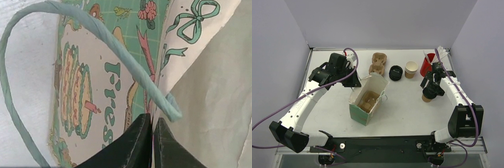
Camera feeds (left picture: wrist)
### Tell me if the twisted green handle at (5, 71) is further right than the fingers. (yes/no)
No

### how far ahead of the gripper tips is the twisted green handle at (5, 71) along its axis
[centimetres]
14.0

